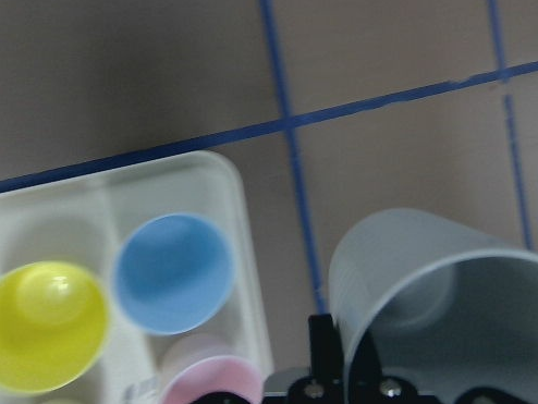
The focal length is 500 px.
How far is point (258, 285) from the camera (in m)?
0.46
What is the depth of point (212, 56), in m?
0.44
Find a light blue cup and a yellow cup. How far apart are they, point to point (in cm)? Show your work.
Light blue cup: at (175, 267), depth ≈ 39.6 cm
Yellow cup: at (39, 325), depth ≈ 35.4 cm
Difference in the image plane ≈ 9.1 cm
Depth difference = 39.6 - 35.4 = 4.2 cm
Total distance = sqrt(difference in the image plane^2 + depth difference^2) = sqrt(9.1^2 + 4.2^2) = 10.0 cm
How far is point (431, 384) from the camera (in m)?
0.19
